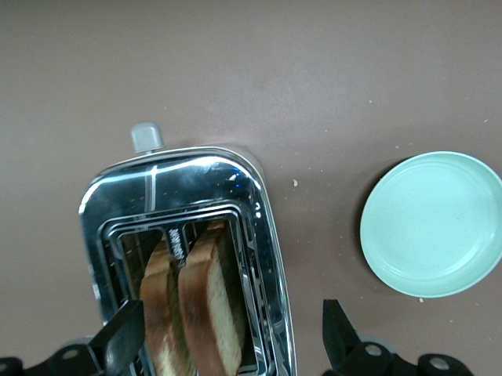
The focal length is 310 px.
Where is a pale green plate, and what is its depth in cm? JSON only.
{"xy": [431, 221], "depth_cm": 41.4}
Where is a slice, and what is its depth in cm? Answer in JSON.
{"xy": [212, 299], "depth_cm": 20.8}
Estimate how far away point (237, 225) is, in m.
0.234
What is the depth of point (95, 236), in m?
0.234
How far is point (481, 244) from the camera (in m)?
0.411
